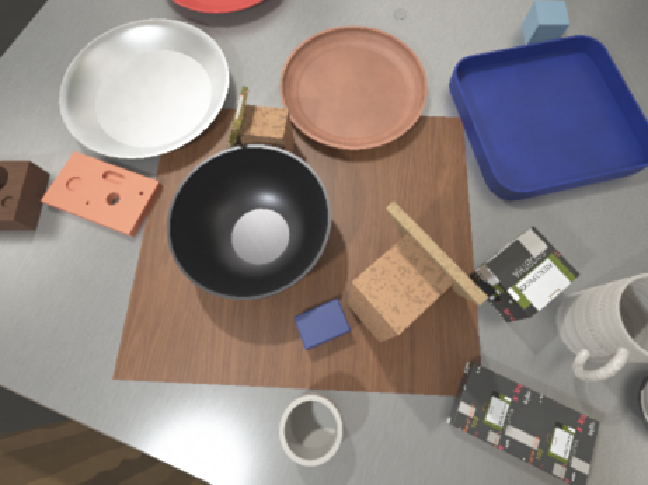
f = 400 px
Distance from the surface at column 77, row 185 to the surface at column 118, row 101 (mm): 136
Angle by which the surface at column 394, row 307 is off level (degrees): 0
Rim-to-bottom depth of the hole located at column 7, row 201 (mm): 4
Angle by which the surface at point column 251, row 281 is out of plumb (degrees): 46
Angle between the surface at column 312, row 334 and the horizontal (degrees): 0
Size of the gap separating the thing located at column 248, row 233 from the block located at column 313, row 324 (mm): 35
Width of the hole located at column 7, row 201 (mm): 15
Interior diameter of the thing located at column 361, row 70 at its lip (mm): 197
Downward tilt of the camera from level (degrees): 74
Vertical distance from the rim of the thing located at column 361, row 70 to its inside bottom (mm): 16
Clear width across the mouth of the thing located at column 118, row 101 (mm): 222
